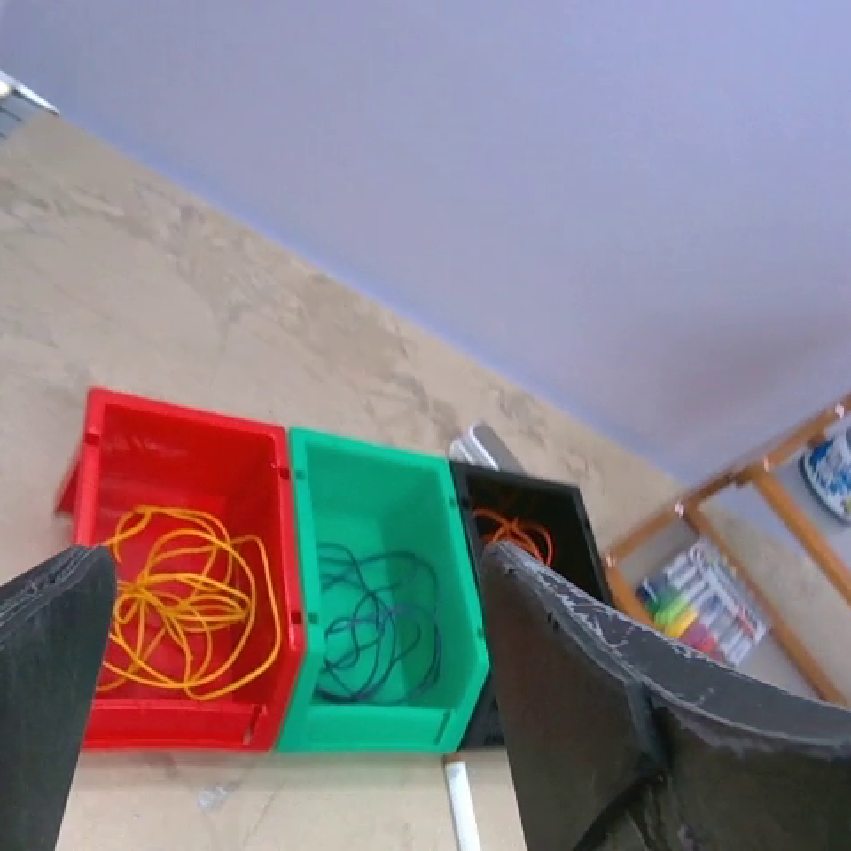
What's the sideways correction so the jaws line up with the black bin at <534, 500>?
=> Right 156 millimeters.
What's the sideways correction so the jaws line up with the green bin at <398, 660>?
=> Right 50 millimeters.
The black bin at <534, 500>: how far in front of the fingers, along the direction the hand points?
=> 262 millimeters.
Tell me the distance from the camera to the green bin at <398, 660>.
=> 502 millimeters.
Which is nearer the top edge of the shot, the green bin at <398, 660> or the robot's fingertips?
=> The robot's fingertips.
